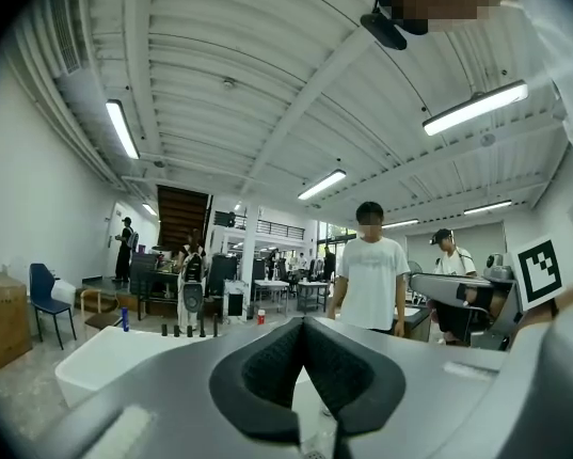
### what is distance of the white T-shirt at pixel (373, 279) to the camera
A rough figure will do. Answer in a sentence.
The camera's distance to the white T-shirt at pixel (373, 279) comes out to 0.9 m.

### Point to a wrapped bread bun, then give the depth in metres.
There isn't a wrapped bread bun in this view.

### Based on this photo, what's the distance between the point at (337, 171) and the point at (216, 190)? A rough figure will do. Answer in a sentence.
The point at (216, 190) lies at a distance from the point at (337, 171) of about 2.6 m.

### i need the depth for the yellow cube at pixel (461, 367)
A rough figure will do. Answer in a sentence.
I can't answer that: there isn't a yellow cube in the photo.

